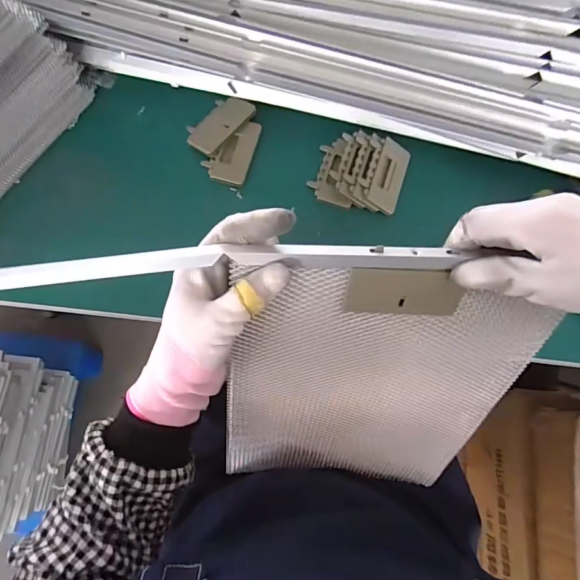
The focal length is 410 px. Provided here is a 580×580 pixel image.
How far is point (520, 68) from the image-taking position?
478mm

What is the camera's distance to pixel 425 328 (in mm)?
394

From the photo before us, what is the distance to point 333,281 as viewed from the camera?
0.988ft

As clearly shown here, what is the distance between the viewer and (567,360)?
0.51 meters

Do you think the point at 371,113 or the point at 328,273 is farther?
the point at 371,113

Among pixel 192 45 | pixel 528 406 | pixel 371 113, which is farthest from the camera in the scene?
pixel 528 406

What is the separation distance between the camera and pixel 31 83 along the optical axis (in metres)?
0.44

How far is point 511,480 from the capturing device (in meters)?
0.75

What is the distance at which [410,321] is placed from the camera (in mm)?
395

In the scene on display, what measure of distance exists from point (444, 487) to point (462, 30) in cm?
54.8

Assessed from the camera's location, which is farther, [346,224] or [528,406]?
[528,406]

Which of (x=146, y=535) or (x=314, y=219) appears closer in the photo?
(x=146, y=535)

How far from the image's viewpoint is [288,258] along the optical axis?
11.06 inches

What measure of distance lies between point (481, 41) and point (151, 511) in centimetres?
58.3

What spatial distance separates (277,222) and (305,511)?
0.935 ft

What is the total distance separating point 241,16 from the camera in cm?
47.8

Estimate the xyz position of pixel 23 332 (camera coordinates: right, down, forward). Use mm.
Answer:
(-873, 138, 1300)

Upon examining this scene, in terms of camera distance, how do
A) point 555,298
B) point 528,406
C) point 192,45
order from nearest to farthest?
1. point 555,298
2. point 192,45
3. point 528,406

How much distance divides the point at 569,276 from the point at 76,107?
1.783 feet

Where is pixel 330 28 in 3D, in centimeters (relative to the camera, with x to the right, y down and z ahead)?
(4.6, -30.9, 49.9)

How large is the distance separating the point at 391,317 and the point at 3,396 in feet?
2.05

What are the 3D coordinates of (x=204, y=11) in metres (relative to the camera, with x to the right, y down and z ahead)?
(-0.096, -0.312, 0.467)

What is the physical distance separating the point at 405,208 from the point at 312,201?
111 mm
